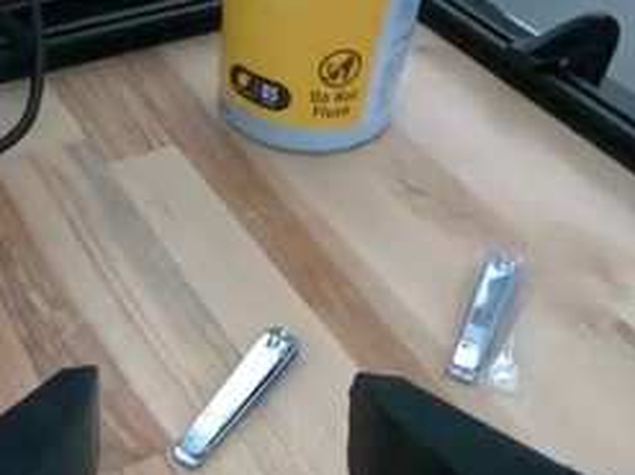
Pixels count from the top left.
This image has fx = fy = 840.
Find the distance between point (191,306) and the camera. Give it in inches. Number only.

15.5

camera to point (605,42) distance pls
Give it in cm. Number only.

58.1

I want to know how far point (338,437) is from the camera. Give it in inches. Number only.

14.0

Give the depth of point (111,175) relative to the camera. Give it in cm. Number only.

45.7

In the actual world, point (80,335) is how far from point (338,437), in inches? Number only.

4.8

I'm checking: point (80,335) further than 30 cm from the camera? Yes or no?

yes

